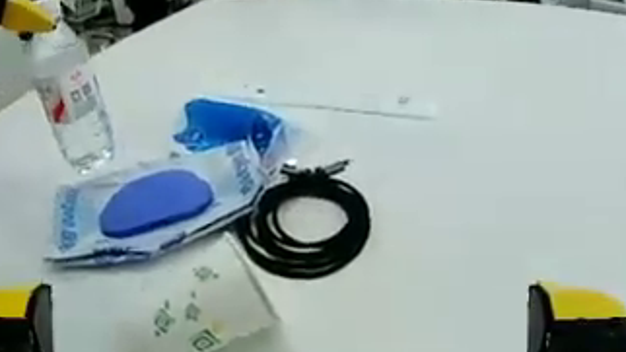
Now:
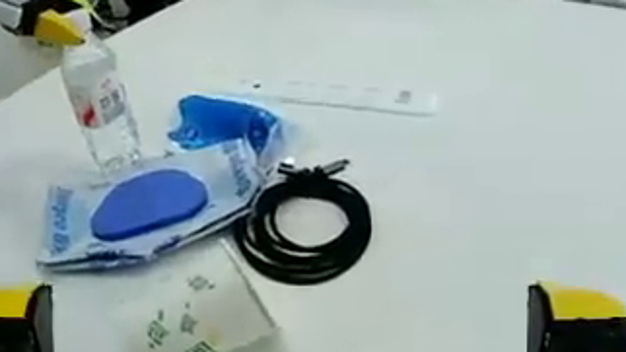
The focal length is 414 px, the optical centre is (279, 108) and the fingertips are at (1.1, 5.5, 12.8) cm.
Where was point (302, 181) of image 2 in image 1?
[304, 181]
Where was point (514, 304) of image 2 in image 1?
[512, 302]
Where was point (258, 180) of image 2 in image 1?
[261, 180]
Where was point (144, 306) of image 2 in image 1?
[150, 298]
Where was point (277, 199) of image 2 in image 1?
[278, 198]
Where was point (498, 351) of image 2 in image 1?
[496, 347]
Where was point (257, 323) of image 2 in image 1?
[259, 315]
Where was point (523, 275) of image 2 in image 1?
[523, 276]
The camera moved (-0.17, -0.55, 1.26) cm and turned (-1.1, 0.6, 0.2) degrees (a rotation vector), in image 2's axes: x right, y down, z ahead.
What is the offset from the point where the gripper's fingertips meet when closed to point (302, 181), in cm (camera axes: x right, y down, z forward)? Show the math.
In image 1: (304, 181)
Lens distortion: small
Without the rotation = (304, 181) rotated by (1.1, -0.6, -0.2) degrees = (300, 173)
Parallax in y = 173 - 181 = -8 px, too small to triangulate
Depth by eye: about 37.7 cm
Right of the camera = (x - centre x) * depth / focal length = (302 - 279) * 37.7 / 414 = 2.1 cm
Down from the camera = (y - centre y) * depth / focal length = (181 - 108) * 37.7 / 414 = 6.6 cm
Offset = (right, down, depth) - fingertips = (2.1, 6.6, 37.7) - (1.1, 5.5, 12.8) = (1.0, 1.1, 24.9) cm
Would the fingertips close on that exact spot? no
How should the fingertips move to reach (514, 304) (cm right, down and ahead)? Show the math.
In image 1: (512, 302)
Lens distortion: too large to triangulate
Depth by eye: about 23.8 cm
Right of the camera: about 16.8 cm
Down from the camera: about 14.1 cm
Offset = (right, down, depth) - fingertips = (16.8, 14.1, 23.8) - (1.1, 5.5, 12.8) = (15.7, 8.6, 11.0) cm
Would the fingertips close on that exact spot? no
